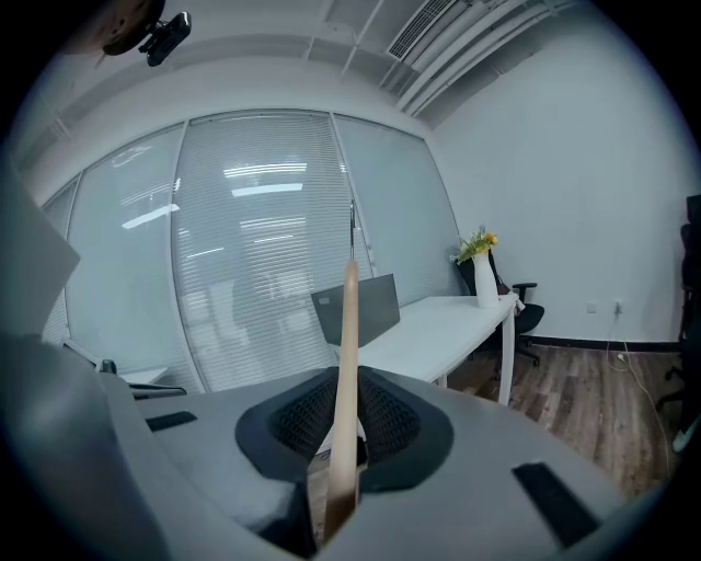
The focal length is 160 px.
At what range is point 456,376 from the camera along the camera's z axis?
1173 millimetres

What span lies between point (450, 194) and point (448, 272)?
0.85 metres

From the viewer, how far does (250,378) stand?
710mm

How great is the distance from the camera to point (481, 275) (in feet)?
1.91

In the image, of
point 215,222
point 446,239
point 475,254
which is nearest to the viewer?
point 475,254

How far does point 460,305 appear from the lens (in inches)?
29.63

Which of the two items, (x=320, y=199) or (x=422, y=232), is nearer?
(x=320, y=199)

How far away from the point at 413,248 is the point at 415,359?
93.2cm

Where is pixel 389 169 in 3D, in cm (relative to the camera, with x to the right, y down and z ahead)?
(31.0, -91.5, 115.3)

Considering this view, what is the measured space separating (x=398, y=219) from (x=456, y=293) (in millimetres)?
857

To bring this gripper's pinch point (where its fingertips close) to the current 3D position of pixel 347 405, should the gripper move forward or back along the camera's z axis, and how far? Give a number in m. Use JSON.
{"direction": "back", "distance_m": 0.021}

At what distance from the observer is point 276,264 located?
2.661 feet

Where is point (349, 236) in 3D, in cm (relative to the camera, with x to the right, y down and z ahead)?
(-0.4, -28.7, 98.2)

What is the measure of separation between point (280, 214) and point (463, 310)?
1.05 metres

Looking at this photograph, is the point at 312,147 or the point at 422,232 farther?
the point at 422,232

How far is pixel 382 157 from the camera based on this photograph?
1139 mm

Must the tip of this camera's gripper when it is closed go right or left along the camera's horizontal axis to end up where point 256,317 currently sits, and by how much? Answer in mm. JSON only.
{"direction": "left", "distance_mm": 463}

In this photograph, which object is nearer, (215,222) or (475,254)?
(475,254)

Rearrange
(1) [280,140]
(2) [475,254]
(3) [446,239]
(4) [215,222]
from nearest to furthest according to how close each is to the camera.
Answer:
(2) [475,254] → (4) [215,222] → (1) [280,140] → (3) [446,239]

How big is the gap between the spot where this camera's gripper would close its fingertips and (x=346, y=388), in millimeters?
19

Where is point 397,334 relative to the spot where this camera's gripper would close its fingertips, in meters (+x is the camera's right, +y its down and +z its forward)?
(0.193, 0.154, 0.525)

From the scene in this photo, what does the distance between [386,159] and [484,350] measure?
200.6cm

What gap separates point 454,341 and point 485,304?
29.6 centimetres

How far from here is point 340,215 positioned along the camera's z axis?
3.174 ft

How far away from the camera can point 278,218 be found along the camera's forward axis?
82.6cm

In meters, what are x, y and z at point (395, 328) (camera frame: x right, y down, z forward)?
(0.201, 0.200, 0.706)

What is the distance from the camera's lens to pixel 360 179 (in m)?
1.04
